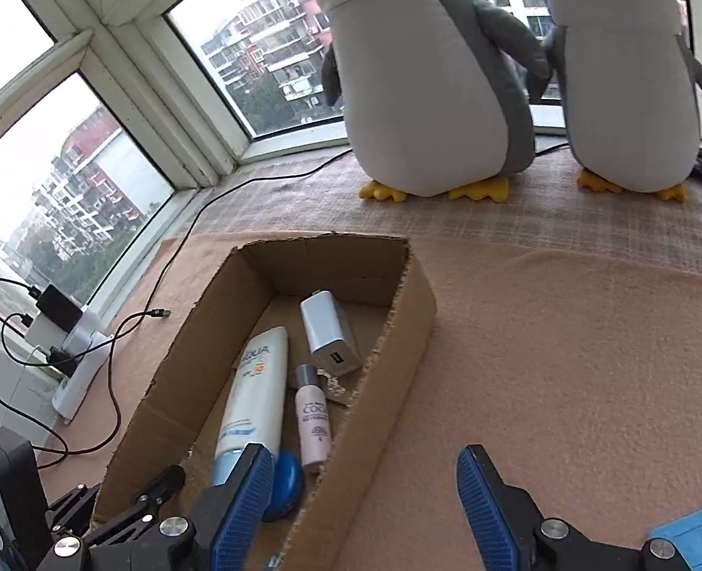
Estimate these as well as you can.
Question: Calculate the distance from the surface at (87, 135) to the surface at (402, 96). Roughly is fine.
Answer: about 51cm

Question: Is the surface at (622, 380) or is the surface at (545, 308) the farther one from the camera?
Answer: the surface at (545, 308)

Question: Quick one: the surface at (402, 96) nearer the lens than the surface at (87, 135)?
Answer: yes

Question: Could you tell me how far apart the surface at (622, 380) and the surface at (545, 308) really are? Roughly is fine.
Answer: about 7cm

Question: Estimate how far the surface at (190, 330) lies from the surface at (219, 322) in the physical scene. Roughly is fine.
Answer: about 3cm

